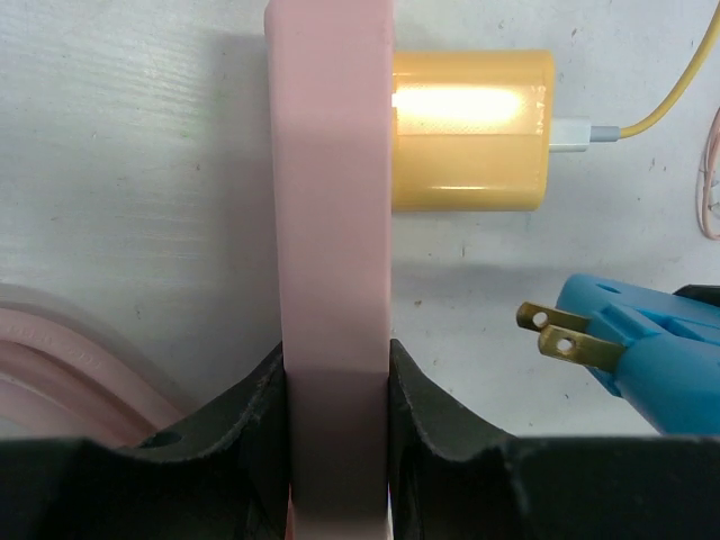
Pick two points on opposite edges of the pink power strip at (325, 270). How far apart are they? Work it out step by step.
Real span ≈ 2.6 cm
Opposite edges: (278, 270), (389, 270)
Span in the image = 389 - 278 = 111 px
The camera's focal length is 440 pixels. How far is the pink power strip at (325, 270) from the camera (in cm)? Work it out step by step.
Distance = focal length * real span / span in the image = 440 * 2.6 / 111 = 10.3 cm
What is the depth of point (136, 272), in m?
0.121
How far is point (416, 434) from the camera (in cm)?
7.7
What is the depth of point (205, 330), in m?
0.136
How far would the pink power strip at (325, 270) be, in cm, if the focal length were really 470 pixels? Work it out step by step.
Distance = focal length * real span / span in the image = 470 * 2.6 / 111 = 11.0 cm
